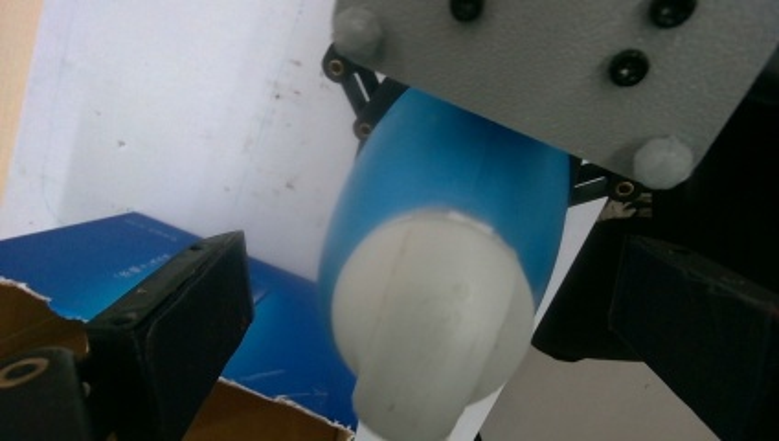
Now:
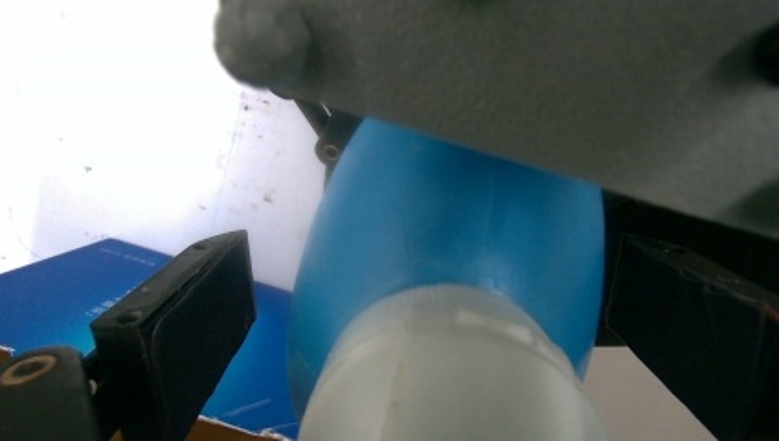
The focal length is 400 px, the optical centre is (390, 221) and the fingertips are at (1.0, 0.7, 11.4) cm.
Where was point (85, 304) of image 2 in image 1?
[112, 267]
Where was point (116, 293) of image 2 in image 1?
[141, 260]
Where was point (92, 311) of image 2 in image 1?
[119, 274]
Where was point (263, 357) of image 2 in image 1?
[279, 332]
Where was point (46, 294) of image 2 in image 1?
[76, 255]
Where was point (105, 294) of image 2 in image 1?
[131, 261]
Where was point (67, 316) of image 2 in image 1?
[96, 276]
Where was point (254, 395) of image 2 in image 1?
[270, 363]
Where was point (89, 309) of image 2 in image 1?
[116, 272]
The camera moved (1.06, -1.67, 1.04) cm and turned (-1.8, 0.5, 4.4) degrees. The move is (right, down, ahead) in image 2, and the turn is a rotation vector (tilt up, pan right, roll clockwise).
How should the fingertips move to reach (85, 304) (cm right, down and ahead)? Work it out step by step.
Match in image 1: (112, 267)
Lens distortion: small
With the camera's turn undone = (112, 267) rotated by (1.8, -0.5, -4.4) degrees = (112, 276)
Parallax in y = 276 - 304 = -28 px
Pixels from centre = 276 - 221 = 55 px
Depth = (focal length × move down - pixels from centre × move ahead) / parallax = (400 × (-1.67) - 55 × 1.04) / (-28) = (-668 - 57.2) / (-28) = -725.2 / (-28) = 25.9 cm
Right of the camera ≈ -20.0 cm
Down from the camera ≈ 5.4 cm
Offset = (right, down, depth) - fingertips = (-20.0, 5.4, 25.9) - (1.0, 0.7, 11.4) = (-21.0, 4.7, 14.5) cm
Would closing now pinch that exact spot? no
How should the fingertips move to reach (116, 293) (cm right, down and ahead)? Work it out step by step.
Match in image 1: (141, 260)
Lens distortion: small
With the camera's turn undone = (141, 260) rotated by (1.8, -0.5, -4.4) degrees = (140, 267)
Parallax in y = 267 - 293 = -26 px
Pixels from centre = 267 - 221 = 46 px
Depth = (focal length × move down - pixels from centre × move ahead) / parallax = (400 × (-1.67) - 46 × 1.04) / (-26) = (-668 - 47.84) / (-26) = -715.84 / (-26) = 27.5 cm
Right of the camera ≈ -19.0 cm
Down from the camera ≈ 5.0 cm
Offset = (right, down, depth) - fingertips = (-19.0, 5.0, 27.5) - (1.0, 0.7, 11.4) = (-20.0, 4.3, 16.1) cm
Would closing now pinch that exact spot? no
